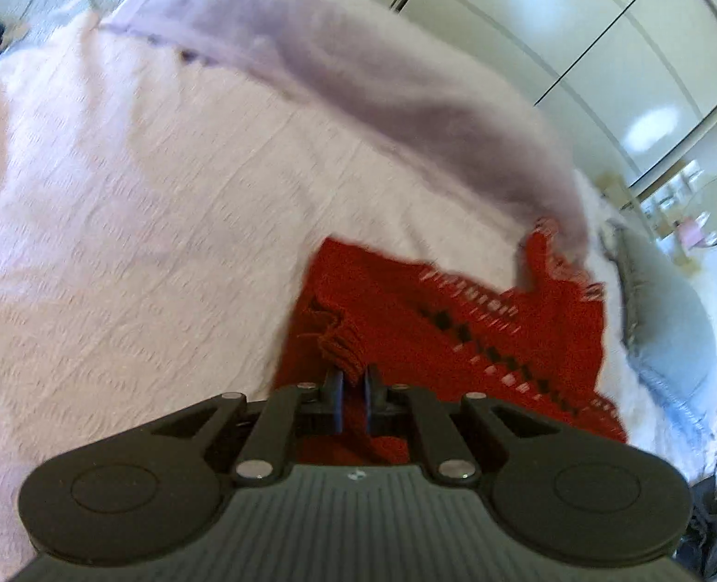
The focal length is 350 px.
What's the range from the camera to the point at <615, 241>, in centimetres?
The depth is 63.5 cm.
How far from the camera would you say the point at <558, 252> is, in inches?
About 15.8 in from the camera.
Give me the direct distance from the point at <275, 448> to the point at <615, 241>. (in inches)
Just about 33.7 in.
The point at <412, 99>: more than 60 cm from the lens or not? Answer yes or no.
no
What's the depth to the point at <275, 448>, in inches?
Depth: 2.6 in.
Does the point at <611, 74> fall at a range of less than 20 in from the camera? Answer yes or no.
no
